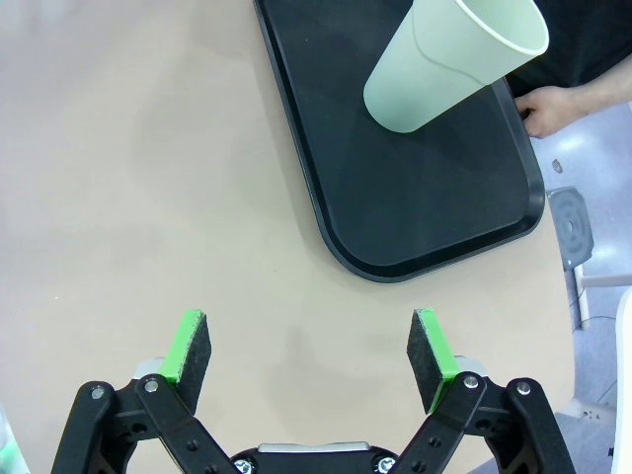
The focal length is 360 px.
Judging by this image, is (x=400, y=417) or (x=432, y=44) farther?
(x=400, y=417)

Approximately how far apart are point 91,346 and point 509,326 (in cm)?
38.7

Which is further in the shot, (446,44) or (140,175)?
(140,175)

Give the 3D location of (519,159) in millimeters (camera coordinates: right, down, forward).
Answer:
(230, -97, 352)

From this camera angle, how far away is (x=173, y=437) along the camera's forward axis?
69 millimetres

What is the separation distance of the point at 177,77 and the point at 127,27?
91mm

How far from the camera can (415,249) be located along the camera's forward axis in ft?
1.00

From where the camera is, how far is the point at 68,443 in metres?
0.06

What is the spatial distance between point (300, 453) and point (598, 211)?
2.00 meters

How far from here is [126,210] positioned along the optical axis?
0.840 feet

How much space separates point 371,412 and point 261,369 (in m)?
0.10

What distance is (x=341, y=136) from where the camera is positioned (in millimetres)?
302

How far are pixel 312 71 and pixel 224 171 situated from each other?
12.6 centimetres

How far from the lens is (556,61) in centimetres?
36.0

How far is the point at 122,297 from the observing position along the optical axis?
0.812ft

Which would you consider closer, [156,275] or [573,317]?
[156,275]

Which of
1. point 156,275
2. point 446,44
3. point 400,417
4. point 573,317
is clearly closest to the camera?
point 446,44

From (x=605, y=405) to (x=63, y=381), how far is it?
87.1 cm

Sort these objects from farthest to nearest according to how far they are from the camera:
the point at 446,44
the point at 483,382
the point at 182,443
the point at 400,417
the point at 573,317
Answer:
the point at 573,317 → the point at 400,417 → the point at 446,44 → the point at 483,382 → the point at 182,443

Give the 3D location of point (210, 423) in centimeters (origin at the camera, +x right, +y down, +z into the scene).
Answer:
(-8.4, 14.1, 25.1)

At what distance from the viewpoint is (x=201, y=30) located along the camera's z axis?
288 mm

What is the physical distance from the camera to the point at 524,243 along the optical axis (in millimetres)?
342

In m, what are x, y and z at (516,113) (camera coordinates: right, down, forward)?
(0.233, -0.154, 0.351)
